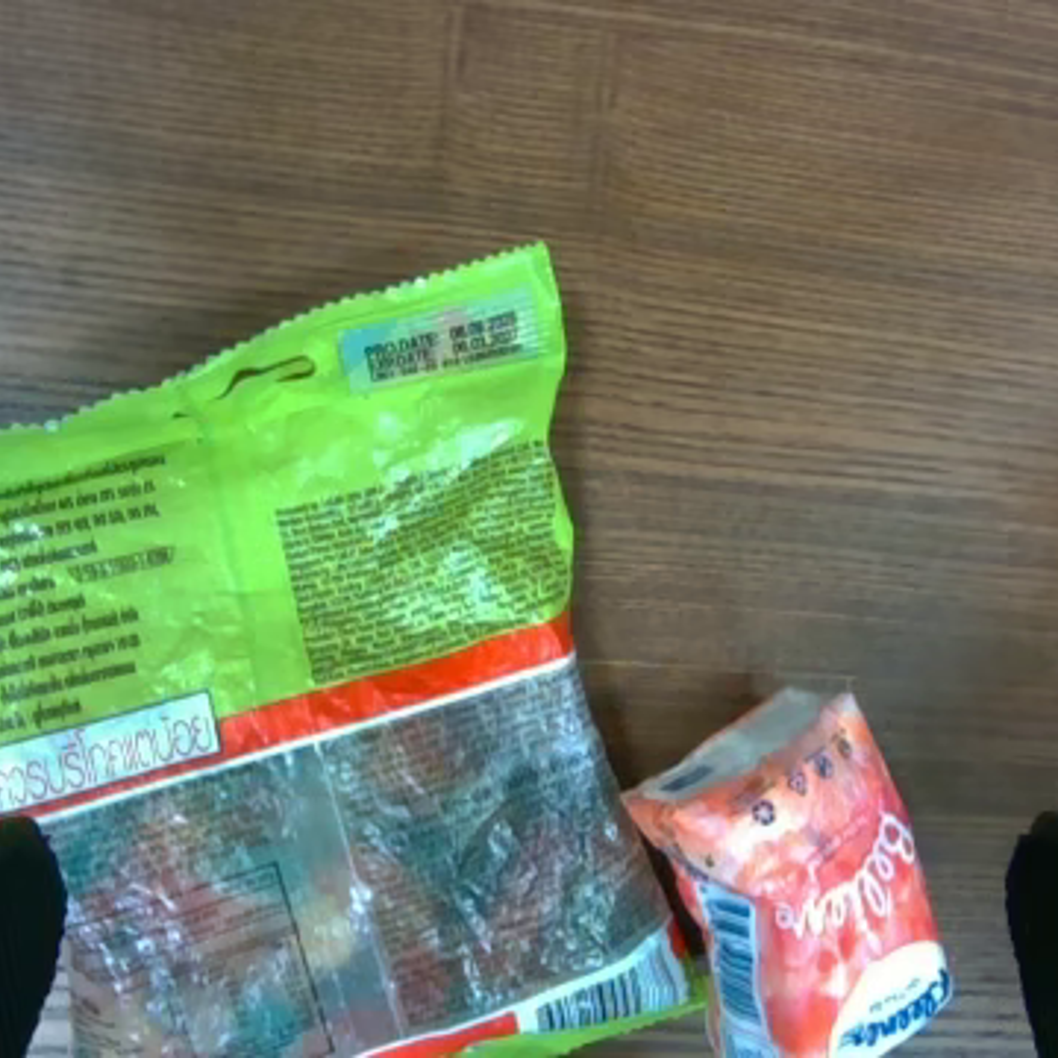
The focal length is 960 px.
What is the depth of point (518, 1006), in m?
0.19
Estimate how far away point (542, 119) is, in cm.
22.1
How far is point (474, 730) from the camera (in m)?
0.19
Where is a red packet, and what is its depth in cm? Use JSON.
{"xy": [777, 821], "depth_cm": 18.4}
